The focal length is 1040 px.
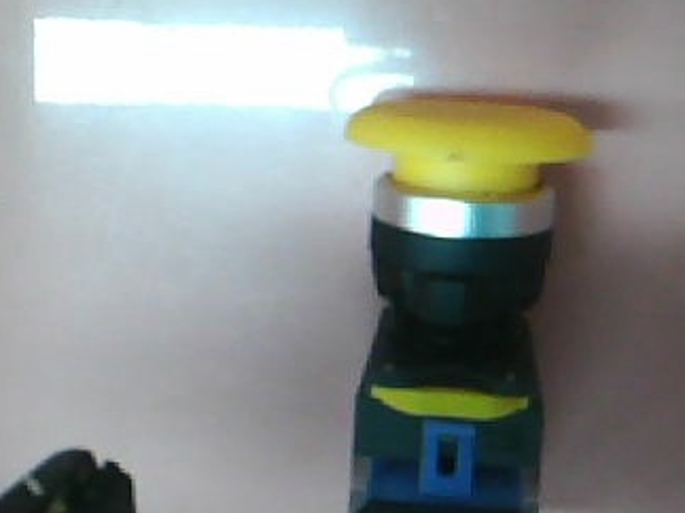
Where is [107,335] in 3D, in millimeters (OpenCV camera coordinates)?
(-43, 15, 198)

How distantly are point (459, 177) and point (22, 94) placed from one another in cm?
8.5

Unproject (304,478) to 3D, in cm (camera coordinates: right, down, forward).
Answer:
(-0.7, 4.2, 20.0)

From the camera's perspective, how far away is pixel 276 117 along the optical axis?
0.609ft

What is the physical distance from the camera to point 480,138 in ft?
0.48

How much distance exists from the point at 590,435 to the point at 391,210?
6.8cm

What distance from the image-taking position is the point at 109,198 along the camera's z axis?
19.2cm

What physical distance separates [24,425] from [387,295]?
0.08 metres

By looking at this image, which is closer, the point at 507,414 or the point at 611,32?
the point at 507,414

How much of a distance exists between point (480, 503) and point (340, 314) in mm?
48

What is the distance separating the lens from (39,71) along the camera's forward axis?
7.42 inches

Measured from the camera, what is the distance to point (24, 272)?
0.20 m

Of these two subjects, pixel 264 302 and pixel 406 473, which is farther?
pixel 264 302

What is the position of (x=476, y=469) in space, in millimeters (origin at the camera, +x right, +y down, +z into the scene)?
(20, 32, 159)

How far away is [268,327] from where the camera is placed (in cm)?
19.4

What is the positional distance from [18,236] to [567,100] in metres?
0.10

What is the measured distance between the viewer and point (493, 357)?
156 millimetres

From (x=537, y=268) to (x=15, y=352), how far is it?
0.330 ft

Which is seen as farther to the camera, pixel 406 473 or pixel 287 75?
pixel 287 75

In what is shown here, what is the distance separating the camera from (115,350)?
0.650 feet

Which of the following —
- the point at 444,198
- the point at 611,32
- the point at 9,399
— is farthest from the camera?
the point at 9,399

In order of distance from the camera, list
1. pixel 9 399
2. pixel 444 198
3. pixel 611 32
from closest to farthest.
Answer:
pixel 444 198, pixel 611 32, pixel 9 399

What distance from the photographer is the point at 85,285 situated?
0.20 meters
